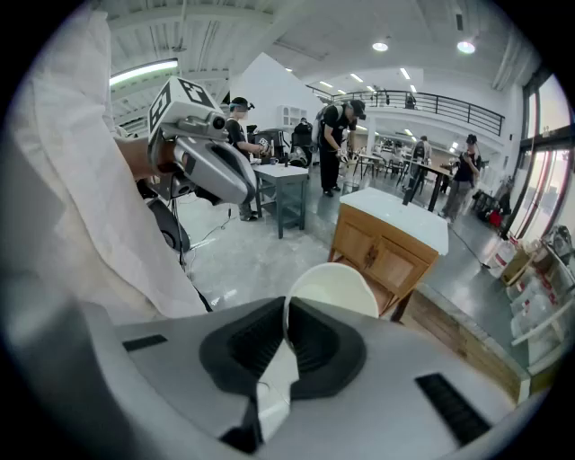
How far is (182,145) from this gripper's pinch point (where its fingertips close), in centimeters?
18.5

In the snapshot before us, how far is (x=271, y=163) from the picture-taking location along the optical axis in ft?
5.73

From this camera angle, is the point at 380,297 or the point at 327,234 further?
the point at 327,234

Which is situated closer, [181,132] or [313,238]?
[181,132]

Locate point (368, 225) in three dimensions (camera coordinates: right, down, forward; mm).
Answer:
(429, -24, 672)

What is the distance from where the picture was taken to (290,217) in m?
1.79

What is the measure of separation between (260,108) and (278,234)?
11.721 feet

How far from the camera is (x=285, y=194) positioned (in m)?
1.72

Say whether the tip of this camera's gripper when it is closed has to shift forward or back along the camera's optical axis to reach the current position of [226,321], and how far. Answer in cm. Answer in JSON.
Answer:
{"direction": "back", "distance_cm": 4.2}

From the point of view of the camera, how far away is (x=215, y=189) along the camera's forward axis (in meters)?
0.14

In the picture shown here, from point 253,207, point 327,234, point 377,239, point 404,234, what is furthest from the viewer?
point 253,207

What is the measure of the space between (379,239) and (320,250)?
0.89 m

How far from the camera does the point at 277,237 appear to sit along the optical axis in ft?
5.49

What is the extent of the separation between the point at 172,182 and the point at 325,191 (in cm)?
224.9

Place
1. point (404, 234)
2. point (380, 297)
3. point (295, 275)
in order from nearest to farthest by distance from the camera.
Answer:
point (404, 234) < point (380, 297) < point (295, 275)

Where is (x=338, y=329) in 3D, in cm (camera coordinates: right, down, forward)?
(2.7, 5.5, 6.3)

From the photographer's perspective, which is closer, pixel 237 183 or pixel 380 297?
pixel 237 183

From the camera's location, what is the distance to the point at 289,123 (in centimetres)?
348.5

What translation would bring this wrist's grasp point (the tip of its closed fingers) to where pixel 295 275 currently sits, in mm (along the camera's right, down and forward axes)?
(60, 378, 1127)

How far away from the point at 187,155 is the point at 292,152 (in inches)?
118.00

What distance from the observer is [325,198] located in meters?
2.00

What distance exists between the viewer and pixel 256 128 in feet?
7.82

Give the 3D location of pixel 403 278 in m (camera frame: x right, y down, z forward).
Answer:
(0.615, 0.266, 0.578)

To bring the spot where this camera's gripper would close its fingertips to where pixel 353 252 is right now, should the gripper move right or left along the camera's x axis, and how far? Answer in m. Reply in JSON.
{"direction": "right", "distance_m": 0.421}

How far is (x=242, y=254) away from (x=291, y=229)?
2.381 ft

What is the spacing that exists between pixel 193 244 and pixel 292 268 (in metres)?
1.29

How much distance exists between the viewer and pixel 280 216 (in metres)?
1.48
